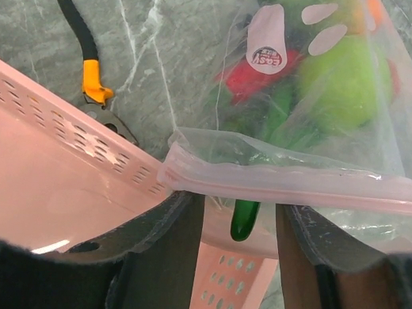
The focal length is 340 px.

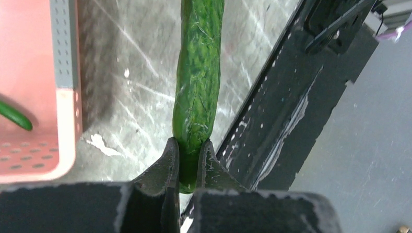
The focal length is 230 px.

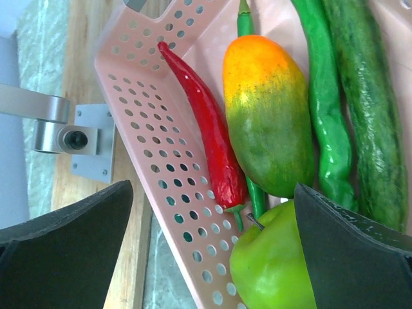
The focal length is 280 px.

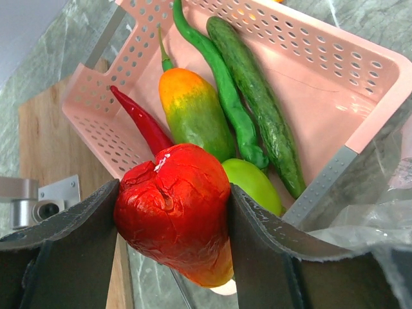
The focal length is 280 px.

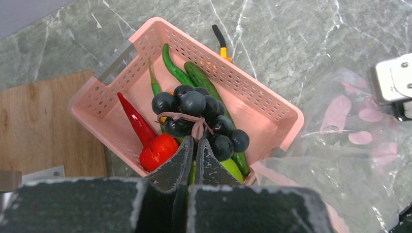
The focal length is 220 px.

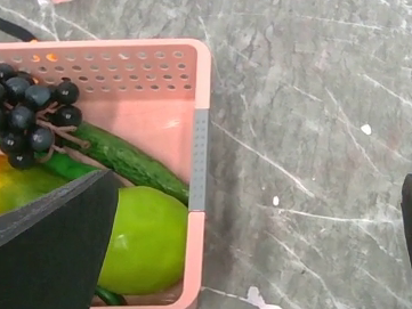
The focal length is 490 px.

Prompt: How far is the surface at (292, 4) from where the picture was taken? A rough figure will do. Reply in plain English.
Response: The camera is 50 centimetres from the surface at (292, 4).

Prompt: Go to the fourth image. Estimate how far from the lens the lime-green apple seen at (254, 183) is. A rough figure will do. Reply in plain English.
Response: Somewhere near 23 centimetres.

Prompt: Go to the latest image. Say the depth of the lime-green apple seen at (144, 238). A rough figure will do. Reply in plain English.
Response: I'd estimate 34 centimetres.

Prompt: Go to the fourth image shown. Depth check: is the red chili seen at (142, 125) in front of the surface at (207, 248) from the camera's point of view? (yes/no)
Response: no

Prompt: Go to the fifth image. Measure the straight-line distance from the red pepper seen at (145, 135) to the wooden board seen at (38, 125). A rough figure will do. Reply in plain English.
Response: approx 20 centimetres

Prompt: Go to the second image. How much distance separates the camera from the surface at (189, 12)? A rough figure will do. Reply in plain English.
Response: The surface at (189, 12) sits about 14 centimetres away.

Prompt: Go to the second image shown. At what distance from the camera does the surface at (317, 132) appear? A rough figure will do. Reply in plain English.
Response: About 31 centimetres from the camera.

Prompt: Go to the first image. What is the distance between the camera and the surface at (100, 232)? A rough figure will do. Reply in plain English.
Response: Depth: 27 centimetres.

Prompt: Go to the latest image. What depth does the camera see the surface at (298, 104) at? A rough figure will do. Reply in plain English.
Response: The surface at (298, 104) sits about 45 centimetres away.

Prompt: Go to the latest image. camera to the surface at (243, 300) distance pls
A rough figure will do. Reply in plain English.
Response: About 39 centimetres from the camera.

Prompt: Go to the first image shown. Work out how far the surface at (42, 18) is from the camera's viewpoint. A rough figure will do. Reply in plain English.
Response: Roughly 29 centimetres.

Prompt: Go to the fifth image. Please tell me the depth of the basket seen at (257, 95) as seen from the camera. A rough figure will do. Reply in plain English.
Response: 36 centimetres, roughly.

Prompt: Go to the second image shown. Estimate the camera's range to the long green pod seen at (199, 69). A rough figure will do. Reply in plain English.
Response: Depth: 13 centimetres.

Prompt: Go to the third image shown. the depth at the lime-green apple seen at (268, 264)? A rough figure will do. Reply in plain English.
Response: Approximately 15 centimetres.

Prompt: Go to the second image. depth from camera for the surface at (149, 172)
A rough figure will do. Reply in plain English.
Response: The depth is 9 centimetres.

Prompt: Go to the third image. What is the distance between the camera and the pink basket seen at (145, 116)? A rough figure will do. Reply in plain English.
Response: Its depth is about 26 centimetres.

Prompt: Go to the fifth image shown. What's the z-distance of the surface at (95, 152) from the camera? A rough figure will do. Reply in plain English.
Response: It's about 38 centimetres away.

